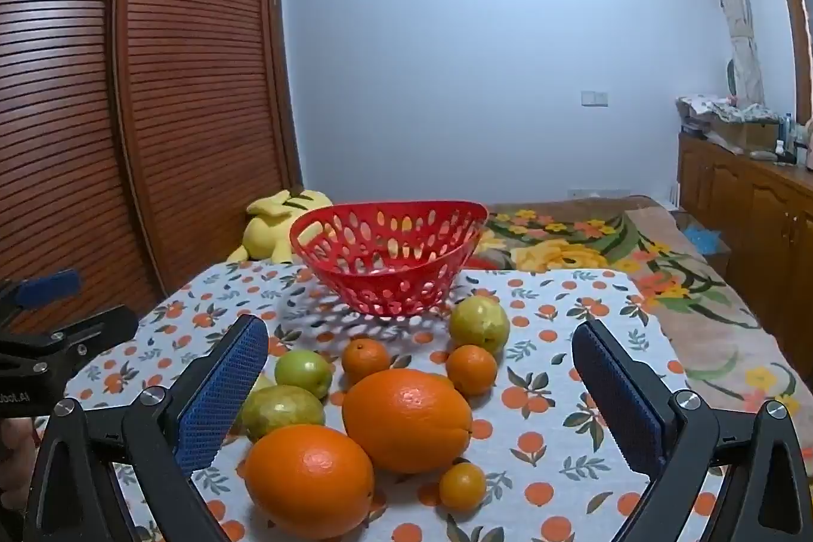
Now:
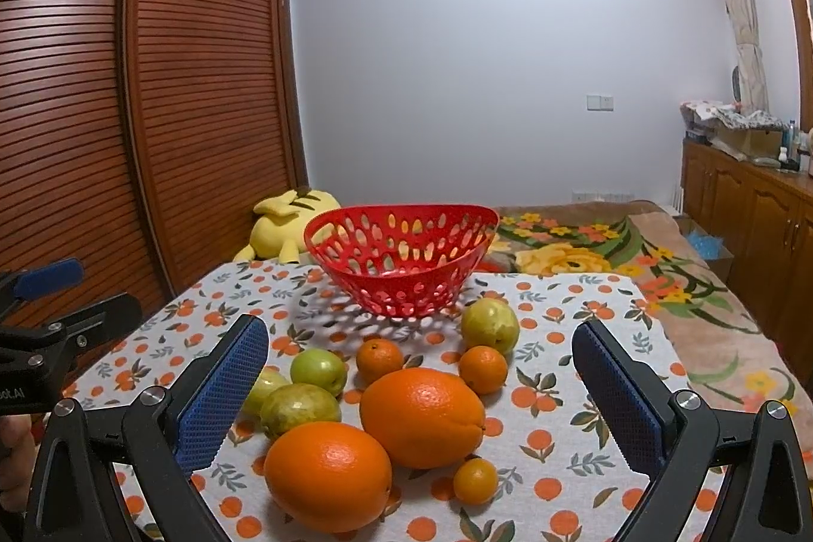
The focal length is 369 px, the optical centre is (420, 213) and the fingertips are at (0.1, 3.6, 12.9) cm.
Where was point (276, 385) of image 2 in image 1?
[259, 387]
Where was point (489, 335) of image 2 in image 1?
[477, 334]
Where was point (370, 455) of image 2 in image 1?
[350, 459]
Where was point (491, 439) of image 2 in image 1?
[480, 441]
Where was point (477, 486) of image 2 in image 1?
[463, 491]
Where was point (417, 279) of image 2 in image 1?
[404, 277]
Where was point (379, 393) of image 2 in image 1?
[360, 395]
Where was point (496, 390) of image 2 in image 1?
[485, 391]
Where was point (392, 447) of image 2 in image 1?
[374, 452]
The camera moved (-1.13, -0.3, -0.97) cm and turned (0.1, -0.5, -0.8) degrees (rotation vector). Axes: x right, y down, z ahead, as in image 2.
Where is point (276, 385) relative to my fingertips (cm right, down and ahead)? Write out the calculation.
Match in image 1: (259, 387)
Lens distortion: too large to triangulate
Depth by eye ≈ 28.0 cm
Right of the camera ≈ -12.6 cm
Down from the camera ≈ 15.1 cm
Offset = (right, down, depth) - fingertips = (-12.6, 15.1, 28.0) - (0.1, 3.6, 12.9) = (-12.7, 11.5, 15.1) cm
Would closing now pinch that exact spot? no
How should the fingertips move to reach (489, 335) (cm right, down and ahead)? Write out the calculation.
Match in image 1: (477, 334)
Lens distortion: too large to triangulate
Depth by eye ≈ 32.9 cm
Right of the camera ≈ 6.5 cm
Down from the camera ≈ 11.5 cm
Offset = (right, down, depth) - fingertips = (6.5, 11.5, 32.9) - (0.1, 3.6, 12.9) = (6.4, 7.9, 20.0) cm
Would closing now pinch that exact spot? no
